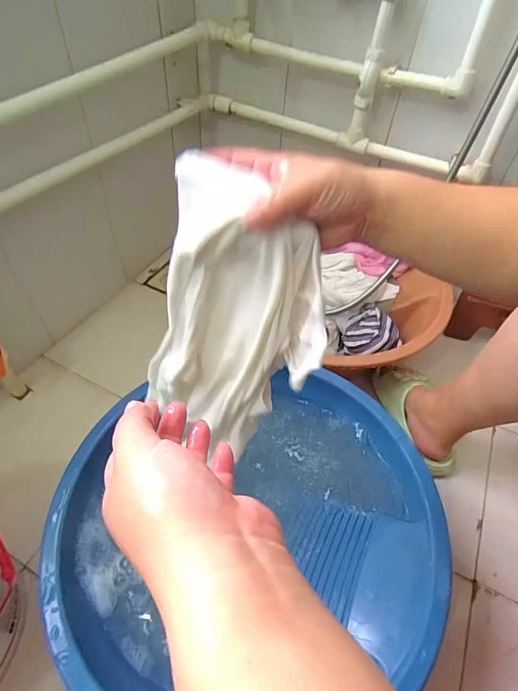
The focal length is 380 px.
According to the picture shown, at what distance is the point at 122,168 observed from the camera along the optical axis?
826 millimetres

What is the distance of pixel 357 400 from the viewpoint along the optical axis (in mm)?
608

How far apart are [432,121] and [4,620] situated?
43.16 inches

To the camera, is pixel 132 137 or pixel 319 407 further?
pixel 132 137

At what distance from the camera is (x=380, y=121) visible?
79.5 cm

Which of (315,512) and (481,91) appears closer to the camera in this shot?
(315,512)

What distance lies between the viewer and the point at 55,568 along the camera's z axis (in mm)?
437

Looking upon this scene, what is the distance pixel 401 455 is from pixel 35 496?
583 millimetres

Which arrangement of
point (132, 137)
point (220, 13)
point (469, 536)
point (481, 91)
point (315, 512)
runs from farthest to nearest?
point (220, 13) > point (132, 137) > point (481, 91) > point (469, 536) > point (315, 512)

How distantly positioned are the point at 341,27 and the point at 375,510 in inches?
35.59

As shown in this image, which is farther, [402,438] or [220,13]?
[220,13]

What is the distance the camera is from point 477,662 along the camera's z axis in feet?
1.694

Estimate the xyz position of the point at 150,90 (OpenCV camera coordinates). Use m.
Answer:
(-0.237, -0.557, 0.836)

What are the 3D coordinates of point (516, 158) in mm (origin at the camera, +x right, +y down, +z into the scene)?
(505, -366, 760)

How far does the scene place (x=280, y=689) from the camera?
109mm

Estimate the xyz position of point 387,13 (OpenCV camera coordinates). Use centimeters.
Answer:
(22.4, -58.2, 67.7)

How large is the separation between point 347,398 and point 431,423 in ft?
0.533

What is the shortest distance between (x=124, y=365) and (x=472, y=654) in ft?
2.550

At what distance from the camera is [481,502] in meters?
0.669

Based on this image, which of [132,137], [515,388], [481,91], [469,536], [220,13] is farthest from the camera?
[220,13]

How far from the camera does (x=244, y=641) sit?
11.7 centimetres

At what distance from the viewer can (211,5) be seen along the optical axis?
868 millimetres

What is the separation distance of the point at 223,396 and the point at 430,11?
0.795 metres
